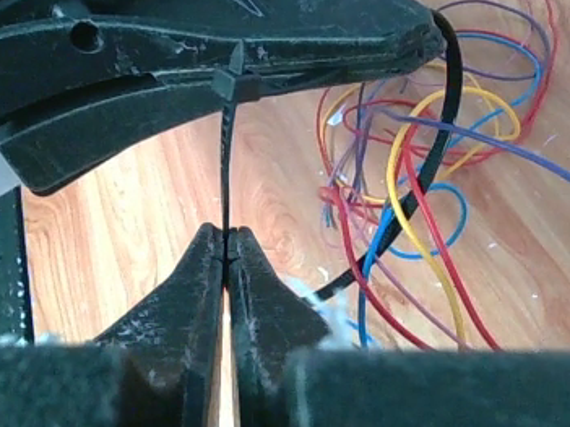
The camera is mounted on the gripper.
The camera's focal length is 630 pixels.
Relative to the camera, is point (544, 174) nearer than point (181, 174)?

yes

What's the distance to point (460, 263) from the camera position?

30.5 cm

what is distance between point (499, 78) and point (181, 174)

19.7 cm

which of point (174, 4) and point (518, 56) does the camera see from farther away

point (518, 56)

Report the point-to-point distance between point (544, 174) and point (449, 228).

5.1 cm

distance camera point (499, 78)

34.3 cm

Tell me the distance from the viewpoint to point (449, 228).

31.6 cm

